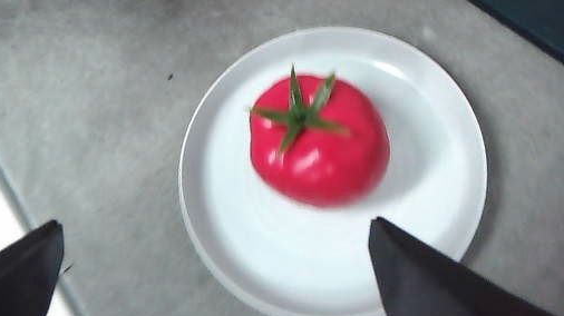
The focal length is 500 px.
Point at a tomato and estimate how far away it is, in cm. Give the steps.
Pixel: (320, 148)
Edges: (254, 105), (382, 174)
Size in the image = √((382 - 254)² + (174 - 105)²) = 145 px
Real size ≈ 8.1 cm
Distance = focal length · real size / size in the image = 500 · 8.1 / 145 = 27.9 cm
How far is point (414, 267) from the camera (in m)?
0.098
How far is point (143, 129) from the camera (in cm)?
38.4
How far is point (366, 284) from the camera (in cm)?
28.8
